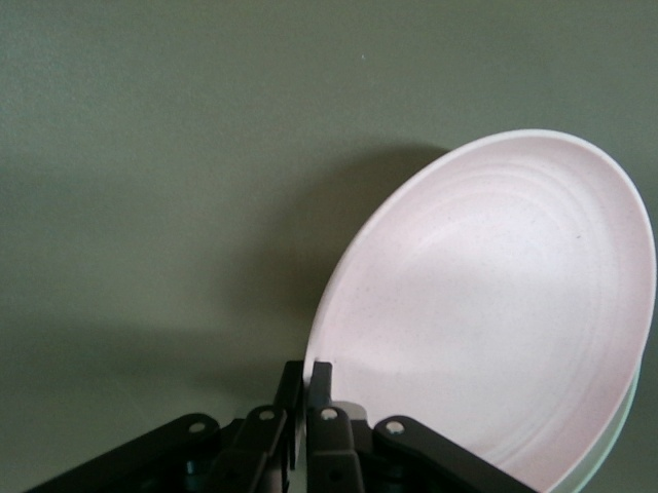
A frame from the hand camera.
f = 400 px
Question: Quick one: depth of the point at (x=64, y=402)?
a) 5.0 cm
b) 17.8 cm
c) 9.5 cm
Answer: b

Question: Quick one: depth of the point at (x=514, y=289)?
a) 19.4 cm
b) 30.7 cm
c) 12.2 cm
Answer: a

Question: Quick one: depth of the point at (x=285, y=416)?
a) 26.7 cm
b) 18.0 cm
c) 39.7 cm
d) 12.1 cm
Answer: d

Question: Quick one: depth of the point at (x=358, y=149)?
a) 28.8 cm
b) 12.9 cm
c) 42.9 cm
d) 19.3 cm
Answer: d

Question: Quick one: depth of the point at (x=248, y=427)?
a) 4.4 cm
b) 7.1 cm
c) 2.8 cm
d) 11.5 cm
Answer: d

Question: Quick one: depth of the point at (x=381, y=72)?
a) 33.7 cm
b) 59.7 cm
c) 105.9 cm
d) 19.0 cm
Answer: d

